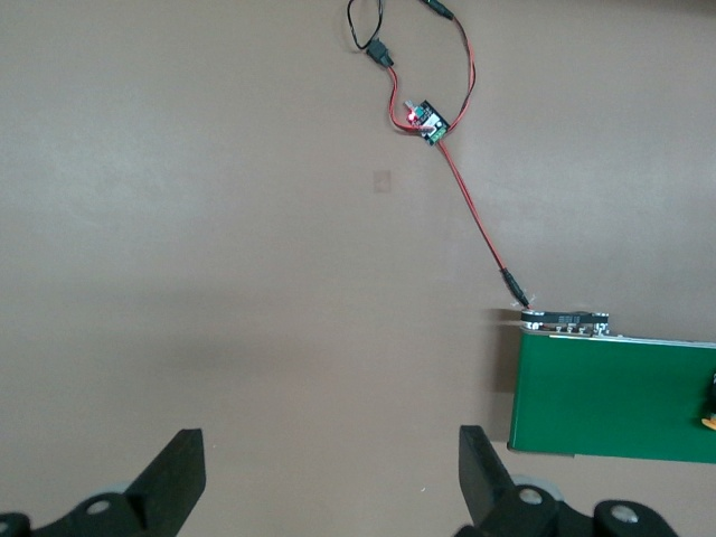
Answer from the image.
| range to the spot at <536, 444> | 53.8cm |
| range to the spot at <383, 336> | 59.7cm |
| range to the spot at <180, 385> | 60.3cm |
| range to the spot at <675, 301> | 59.0cm |
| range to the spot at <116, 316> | 59.3cm |
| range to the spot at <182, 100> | 56.6cm |
